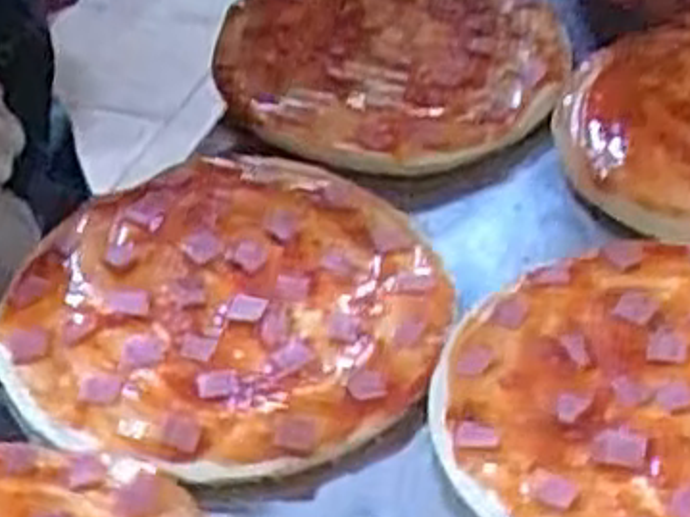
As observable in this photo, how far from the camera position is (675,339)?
57.1 cm

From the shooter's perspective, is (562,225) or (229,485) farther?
(562,225)

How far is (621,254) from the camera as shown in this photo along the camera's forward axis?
0.621 metres

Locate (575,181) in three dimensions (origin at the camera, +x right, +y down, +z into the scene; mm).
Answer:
(120, -40, 681)

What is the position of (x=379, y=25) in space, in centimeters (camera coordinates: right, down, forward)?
(2.1, -14.1, 79.1)

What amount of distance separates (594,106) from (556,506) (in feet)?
0.975

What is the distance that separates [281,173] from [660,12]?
0.246 m

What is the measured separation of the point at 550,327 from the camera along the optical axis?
0.580 metres

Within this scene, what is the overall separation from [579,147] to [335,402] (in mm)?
223

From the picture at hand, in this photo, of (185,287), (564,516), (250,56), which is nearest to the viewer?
(564,516)

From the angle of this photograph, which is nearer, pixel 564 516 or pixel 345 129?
pixel 564 516

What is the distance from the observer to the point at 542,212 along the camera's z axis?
672mm

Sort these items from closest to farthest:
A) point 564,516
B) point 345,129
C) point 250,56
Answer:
point 564,516, point 345,129, point 250,56

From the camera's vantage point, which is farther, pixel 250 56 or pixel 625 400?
pixel 250 56

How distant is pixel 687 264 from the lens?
0.616 m

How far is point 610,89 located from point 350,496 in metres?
0.306

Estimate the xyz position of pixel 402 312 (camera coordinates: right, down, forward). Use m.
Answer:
(0.027, 0.025, 0.604)

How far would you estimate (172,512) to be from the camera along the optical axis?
514 mm

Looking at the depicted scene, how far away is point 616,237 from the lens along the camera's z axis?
640mm

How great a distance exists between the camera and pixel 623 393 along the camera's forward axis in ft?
1.797

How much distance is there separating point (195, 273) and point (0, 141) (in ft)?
0.461

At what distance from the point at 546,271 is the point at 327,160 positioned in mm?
148

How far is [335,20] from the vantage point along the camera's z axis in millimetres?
800
